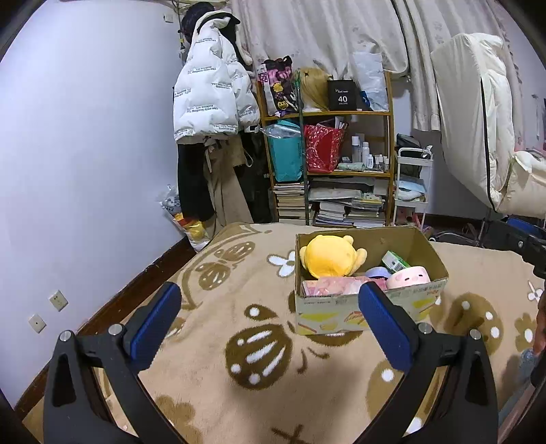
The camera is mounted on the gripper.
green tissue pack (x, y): (395, 262)
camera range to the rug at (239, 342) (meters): 0.310
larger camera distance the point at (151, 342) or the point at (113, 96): point at (113, 96)
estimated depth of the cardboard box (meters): 0.309
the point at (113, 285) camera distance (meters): 0.906
